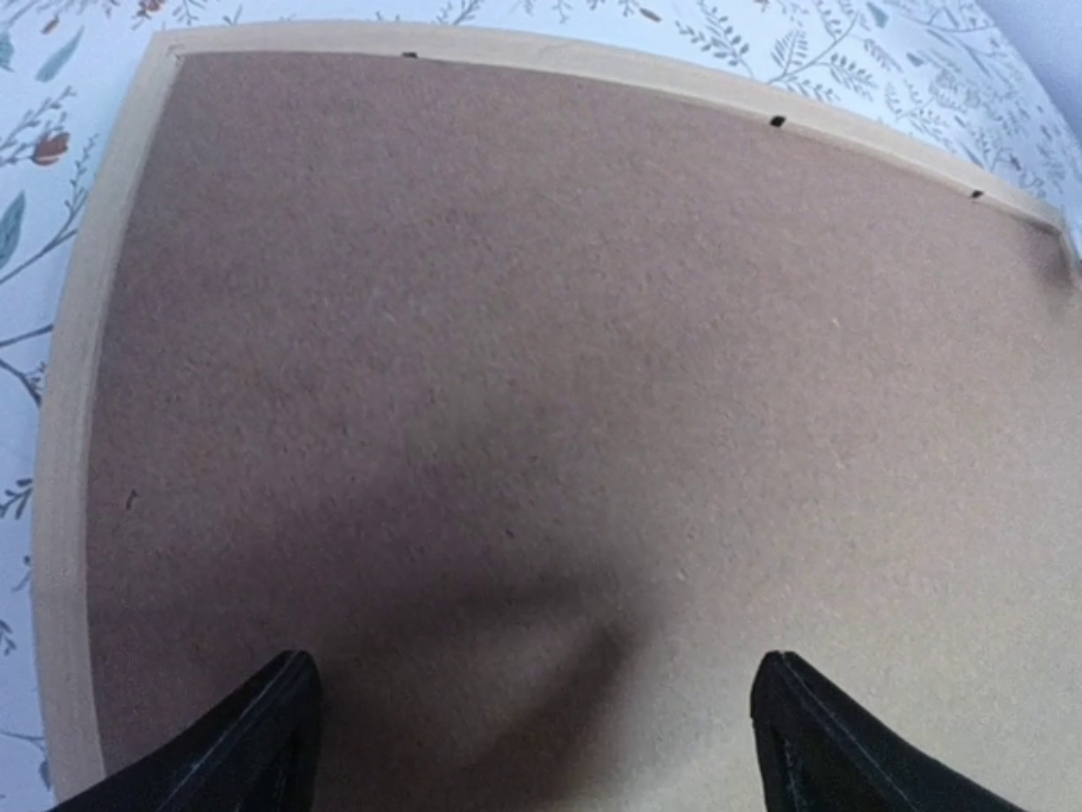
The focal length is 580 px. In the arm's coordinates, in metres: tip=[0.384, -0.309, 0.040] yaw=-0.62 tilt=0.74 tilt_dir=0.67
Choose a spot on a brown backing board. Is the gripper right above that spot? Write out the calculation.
Brown backing board: pixel (553, 396)
Where the gripper would land: (518, 672)
Gap right in the picture: about 0.008 m
Gap up in the picture: about 0.059 m
Picture right, in the arm's axes = (cos(yaw), sin(yaw)) = (cos(-0.62), sin(-0.62)) = (0.814, -0.581)
Picture up, in the arm's axes = (-sin(yaw), cos(yaw)) = (0.581, 0.814)
Move = gap right * picture right + gap up * picture up = 0.008 * (0.814, -0.581) + 0.059 * (0.581, 0.814) = (0.041, 0.043) m
Goal = tip + move = (0.384, -0.309) + (0.041, 0.043) = (0.425, -0.266) m
Distance to move = sqrt(0.041^2 + 0.043^2) = 0.059 m
Lined up (within 0.02 m)? 0.059 >= 0.02, so no
